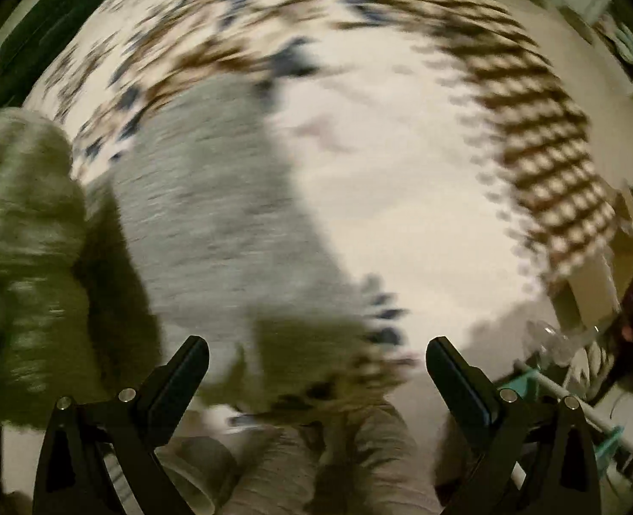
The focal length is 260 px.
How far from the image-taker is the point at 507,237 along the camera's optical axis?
220 mm

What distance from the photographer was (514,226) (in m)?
0.218

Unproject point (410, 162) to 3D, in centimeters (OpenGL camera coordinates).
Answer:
(8.8, 8.9, -22.3)

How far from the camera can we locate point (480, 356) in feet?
1.554

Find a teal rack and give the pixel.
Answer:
(609, 444)

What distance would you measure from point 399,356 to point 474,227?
0.148 m

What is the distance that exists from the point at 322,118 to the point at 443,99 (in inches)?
4.93

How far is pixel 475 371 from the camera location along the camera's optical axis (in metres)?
0.075

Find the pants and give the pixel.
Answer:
[216,211]

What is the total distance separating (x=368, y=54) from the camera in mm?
202

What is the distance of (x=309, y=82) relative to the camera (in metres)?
0.221

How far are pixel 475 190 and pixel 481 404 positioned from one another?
222 mm

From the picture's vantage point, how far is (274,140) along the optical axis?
0.232 m

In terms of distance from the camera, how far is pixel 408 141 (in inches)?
8.66

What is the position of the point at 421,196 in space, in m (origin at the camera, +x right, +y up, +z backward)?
(0.097, 0.057, -0.226)

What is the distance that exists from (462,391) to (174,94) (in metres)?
0.384

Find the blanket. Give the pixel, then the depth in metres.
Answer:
[403,195], 0.228 metres
